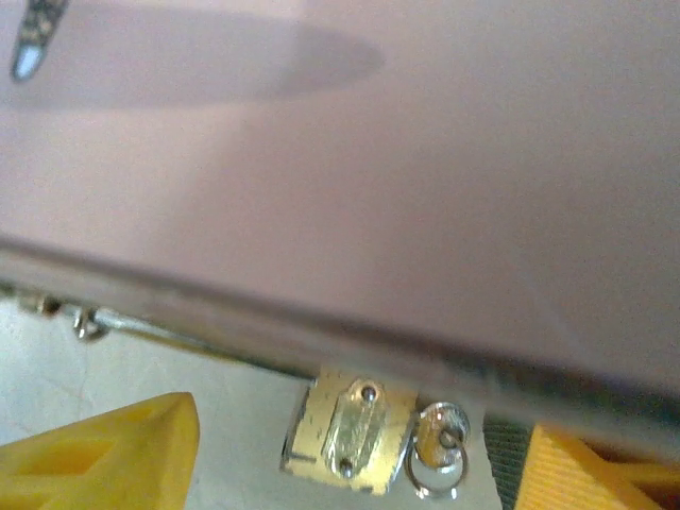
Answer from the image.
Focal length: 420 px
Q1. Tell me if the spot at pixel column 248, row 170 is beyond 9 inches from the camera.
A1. No

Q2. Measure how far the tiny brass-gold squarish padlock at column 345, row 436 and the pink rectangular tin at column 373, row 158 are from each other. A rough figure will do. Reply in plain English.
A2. A string stretched from the tiny brass-gold squarish padlock at column 345, row 436 to the pink rectangular tin at column 373, row 158 would measure 3 inches.

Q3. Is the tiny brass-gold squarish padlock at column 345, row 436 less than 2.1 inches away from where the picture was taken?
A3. No

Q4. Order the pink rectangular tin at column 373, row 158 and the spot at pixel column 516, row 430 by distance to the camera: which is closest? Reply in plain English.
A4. Checking the pink rectangular tin at column 373, row 158 against the spot at pixel column 516, row 430, the one with less depth is the spot at pixel column 516, row 430.

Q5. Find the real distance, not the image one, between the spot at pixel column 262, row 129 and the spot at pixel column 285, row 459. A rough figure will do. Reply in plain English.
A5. A straight line from the spot at pixel column 262, row 129 to the spot at pixel column 285, row 459 would be 4 inches long.

